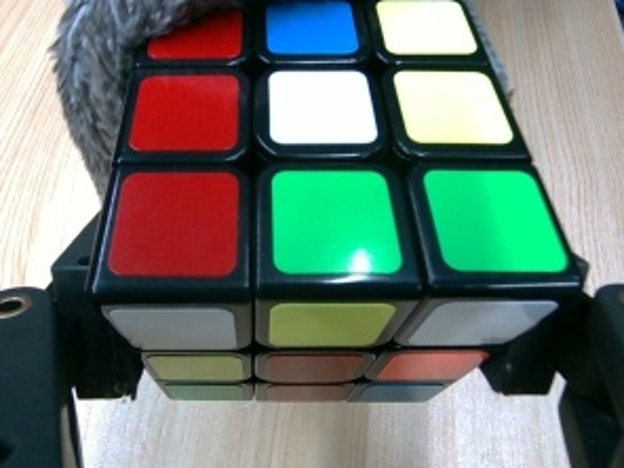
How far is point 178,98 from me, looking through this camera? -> Roughly 7.8 cm.
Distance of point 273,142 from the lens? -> Roughly 7.5 cm.
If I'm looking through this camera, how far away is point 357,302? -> Roughly 6.7 cm.
